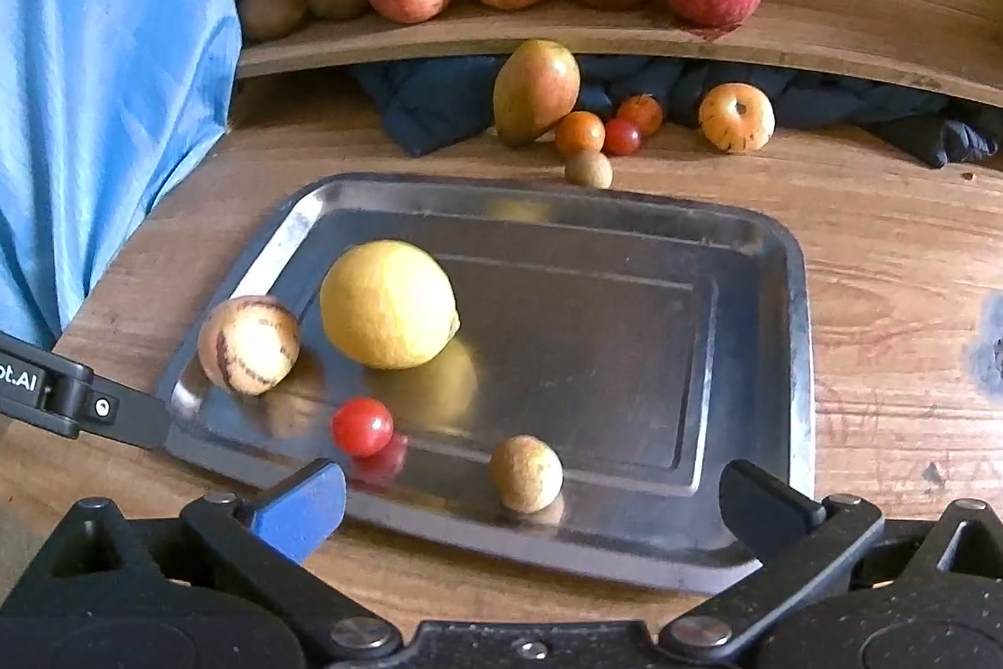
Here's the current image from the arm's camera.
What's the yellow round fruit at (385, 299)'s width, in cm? 6cm wide.
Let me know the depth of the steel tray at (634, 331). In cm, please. Roughly 27cm.
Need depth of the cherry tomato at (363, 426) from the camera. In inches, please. Roughly 9in.
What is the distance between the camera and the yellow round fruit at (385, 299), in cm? Around 23cm.
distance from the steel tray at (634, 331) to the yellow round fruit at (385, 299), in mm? Straight line: 114mm.
